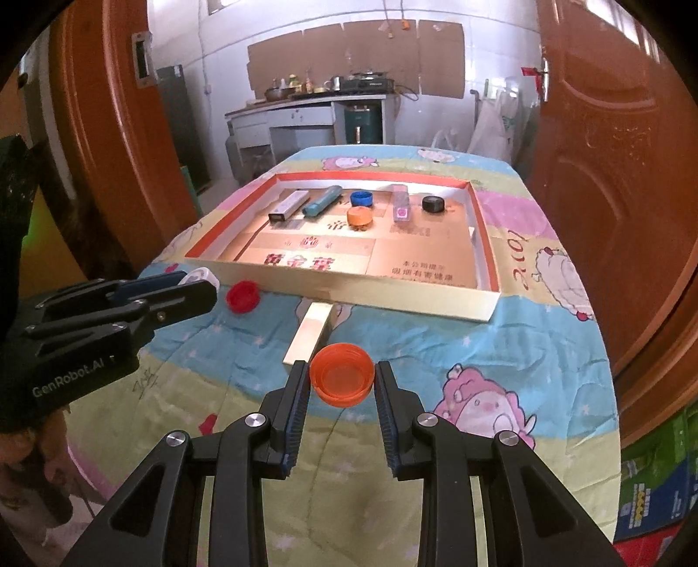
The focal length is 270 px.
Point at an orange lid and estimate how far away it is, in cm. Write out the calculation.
Pixel: (343, 370)
Edges: (327, 346), (359, 402)
Apparent span = sqrt((359 - 327)^2 + (402 - 346)^2) = 64 px
Real span: about 3.0 cm
Distance from the camera = focal length * real span / apparent span = 270 * 3.0 / 64 = 12.7 cm
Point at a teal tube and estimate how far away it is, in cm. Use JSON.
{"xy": [330, 196], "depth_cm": 34.9}
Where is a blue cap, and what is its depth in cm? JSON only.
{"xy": [360, 197], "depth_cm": 34.8}
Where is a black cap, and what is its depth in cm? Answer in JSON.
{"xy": [432, 203], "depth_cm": 30.9}
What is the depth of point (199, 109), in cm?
195.8
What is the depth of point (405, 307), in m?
0.21
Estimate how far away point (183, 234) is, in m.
0.34
